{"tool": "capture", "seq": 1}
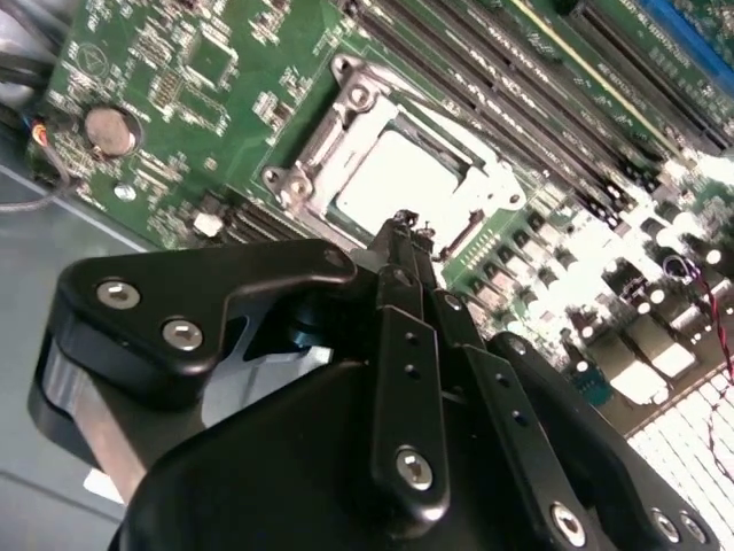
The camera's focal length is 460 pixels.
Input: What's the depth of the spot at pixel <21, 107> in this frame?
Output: 8.1 inches
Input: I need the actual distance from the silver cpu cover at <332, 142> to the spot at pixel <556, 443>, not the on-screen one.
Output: 5.6 inches
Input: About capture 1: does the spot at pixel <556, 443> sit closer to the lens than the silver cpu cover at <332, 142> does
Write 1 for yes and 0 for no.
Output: 1
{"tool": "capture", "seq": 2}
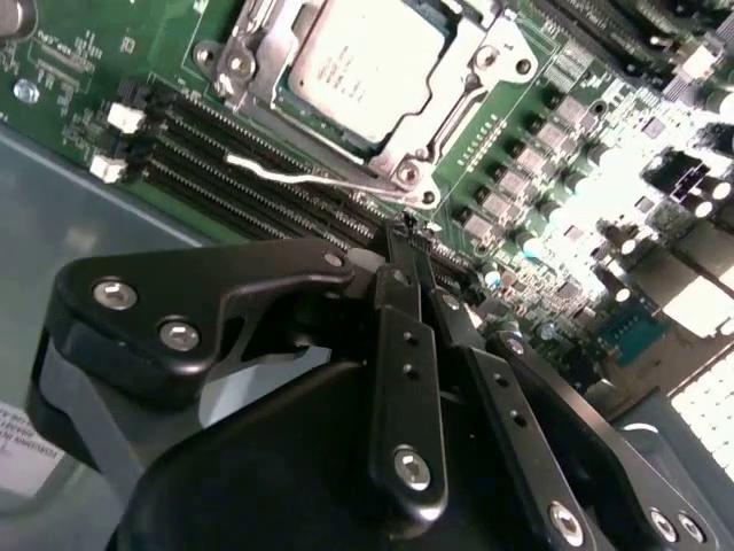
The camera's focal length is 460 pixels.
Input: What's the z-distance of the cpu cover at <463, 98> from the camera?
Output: 6.1 inches
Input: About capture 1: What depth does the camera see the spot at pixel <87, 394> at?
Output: 2.8 inches
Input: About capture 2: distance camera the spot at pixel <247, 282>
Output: 3.5 inches
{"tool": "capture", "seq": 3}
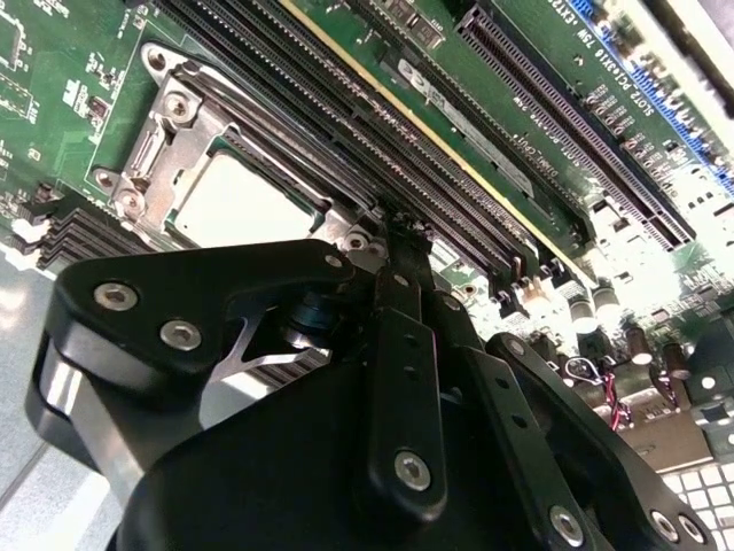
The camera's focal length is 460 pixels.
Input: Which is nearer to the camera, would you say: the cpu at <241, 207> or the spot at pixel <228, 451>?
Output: the spot at pixel <228, 451>
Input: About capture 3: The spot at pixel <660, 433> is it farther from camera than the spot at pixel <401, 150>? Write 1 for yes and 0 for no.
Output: 1
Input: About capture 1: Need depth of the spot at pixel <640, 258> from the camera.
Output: 8.6 inches
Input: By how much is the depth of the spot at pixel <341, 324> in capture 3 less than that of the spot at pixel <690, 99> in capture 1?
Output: 2.5 inches
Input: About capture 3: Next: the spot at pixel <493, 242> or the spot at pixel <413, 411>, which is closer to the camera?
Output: the spot at pixel <413, 411>
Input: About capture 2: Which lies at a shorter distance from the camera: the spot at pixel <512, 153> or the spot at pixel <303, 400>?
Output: the spot at pixel <303, 400>
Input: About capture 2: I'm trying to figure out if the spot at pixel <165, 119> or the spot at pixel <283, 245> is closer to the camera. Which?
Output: the spot at pixel <283, 245>
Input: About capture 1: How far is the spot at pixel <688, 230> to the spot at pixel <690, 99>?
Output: 2.4 inches
